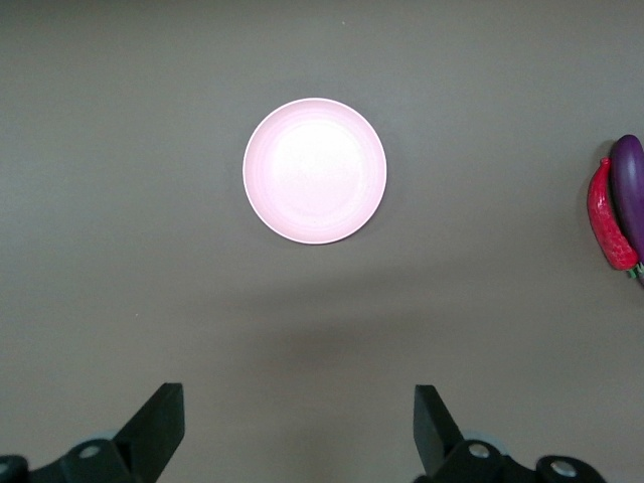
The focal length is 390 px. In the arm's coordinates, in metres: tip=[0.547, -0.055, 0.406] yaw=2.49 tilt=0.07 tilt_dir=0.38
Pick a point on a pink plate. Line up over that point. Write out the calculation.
Pink plate: pixel (316, 171)
Going straight down, the gripper lands at: (328, 246)
Offset right in the image ≈ -0.015 m
Offset up in the image ≈ 0.107 m
Image right, in the arm's axes = (cos(yaw), sin(yaw)) = (cos(2.49), sin(2.49)) = (-0.795, 0.606)
Image up, in the arm's axes = (-sin(yaw), cos(yaw)) = (-0.606, -0.795)
Move = offset right × image right + offset up × image up = -0.015 × (-0.795, 0.606) + 0.107 × (-0.606, -0.795) = (-0.053, -0.094) m
Goal = tip + move = (0.547, -0.055) + (-0.053, -0.094) = (0.494, -0.149) m
Distance to move = √((-0.053)² + (-0.094)²) = 0.108 m
Lined up before moving (within 0.02 m)? 0.108 ≥ 0.02, so no
